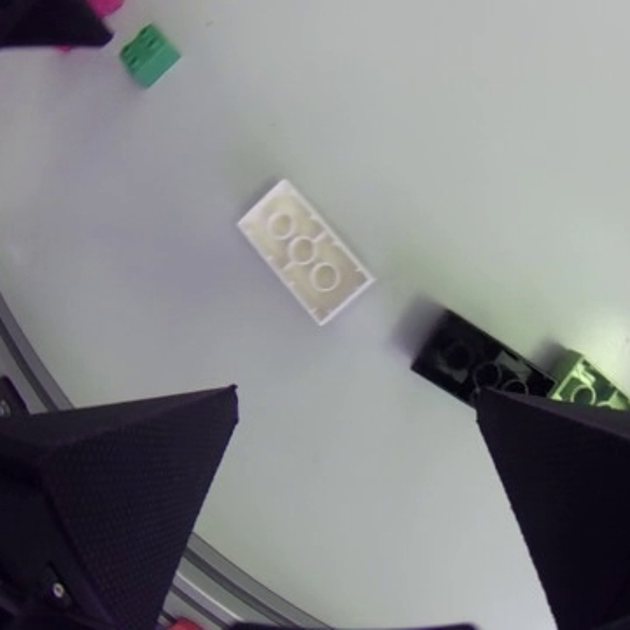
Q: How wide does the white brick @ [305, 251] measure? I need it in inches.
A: I'd estimate 1.4 inches.
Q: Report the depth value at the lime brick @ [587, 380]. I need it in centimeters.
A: I'd estimate 16.5 centimeters.
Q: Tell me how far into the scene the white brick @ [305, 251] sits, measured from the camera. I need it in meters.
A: 0.199 meters from the camera.
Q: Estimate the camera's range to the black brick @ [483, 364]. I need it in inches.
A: Estimated at 6.7 inches.
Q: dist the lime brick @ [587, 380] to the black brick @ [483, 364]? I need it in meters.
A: roughly 0.054 meters
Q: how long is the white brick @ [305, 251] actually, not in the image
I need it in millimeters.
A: 72 millimeters.
